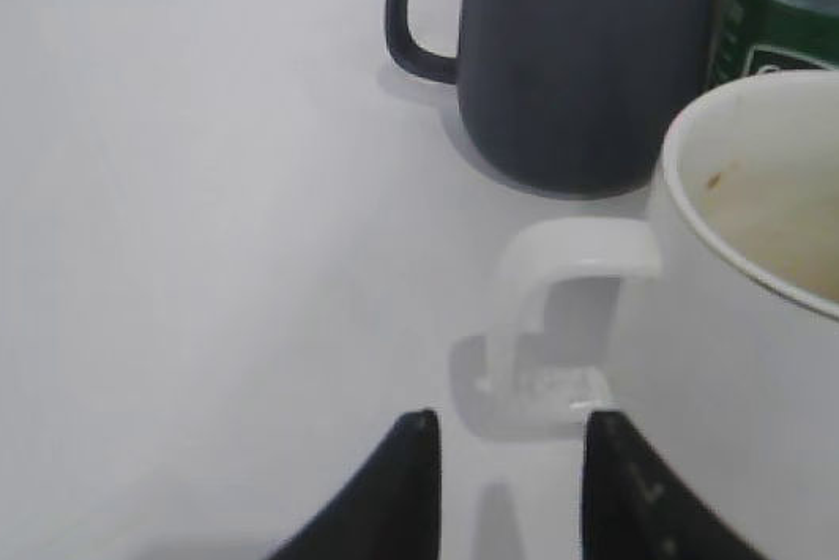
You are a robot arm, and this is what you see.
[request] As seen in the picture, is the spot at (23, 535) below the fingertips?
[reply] Yes.
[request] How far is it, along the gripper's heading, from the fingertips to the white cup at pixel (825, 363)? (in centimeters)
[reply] 1.2 cm more.
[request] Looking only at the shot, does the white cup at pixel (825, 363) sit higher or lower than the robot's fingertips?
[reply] The white cup at pixel (825, 363) is higher in the shot.
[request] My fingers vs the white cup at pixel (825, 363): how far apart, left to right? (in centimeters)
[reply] Looks like 5.2 cm to the right.
